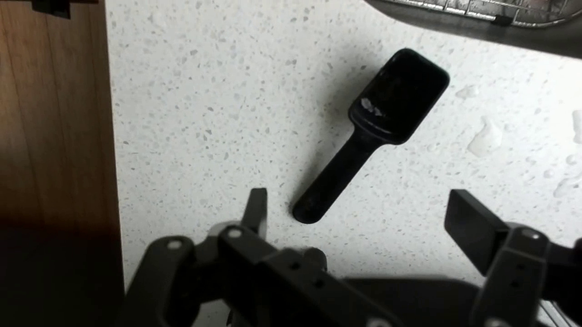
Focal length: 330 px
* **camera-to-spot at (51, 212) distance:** 1.43m
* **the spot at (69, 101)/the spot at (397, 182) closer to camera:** the spot at (397, 182)
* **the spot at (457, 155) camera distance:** 0.25m
